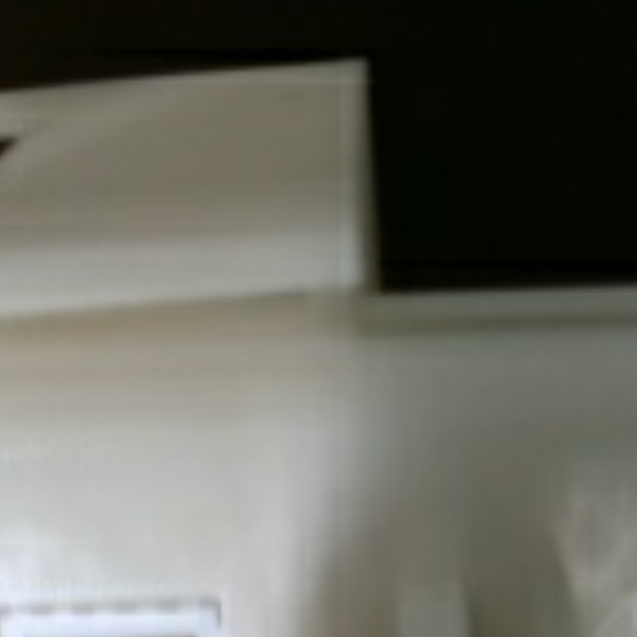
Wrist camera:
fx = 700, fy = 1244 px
For this image, determine the depth of point (126, 2). [mm] Digits only. Answer: 128
Depth to point (608, 236), please. [mm] Digits only. Answer: 126
Find the distance between point (422, 64) and the camera. [mm] Digits only. Answer: 124
Are the camera and point (630, 15) more than 89 mm apart? Answer yes or no. Answer: yes
distance from point (422, 64) to point (599, 77)? [mm] Digits only. Answer: 31
Straight-line distance, point (418, 42) to point (608, 236)? [mm] Digits only. Answer: 41
